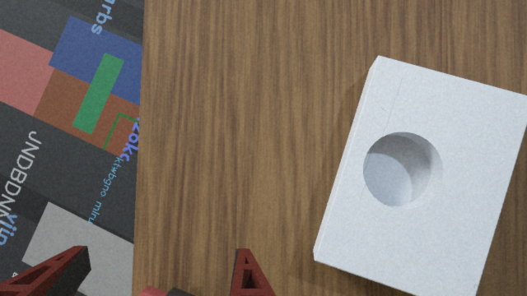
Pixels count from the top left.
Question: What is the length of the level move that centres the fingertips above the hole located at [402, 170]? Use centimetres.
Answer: About 9 cm

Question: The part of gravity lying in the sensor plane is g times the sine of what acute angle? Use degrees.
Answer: About 7°

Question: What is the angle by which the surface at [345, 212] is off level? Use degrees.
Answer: About 0°

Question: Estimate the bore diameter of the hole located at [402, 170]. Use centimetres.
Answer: About 3 cm

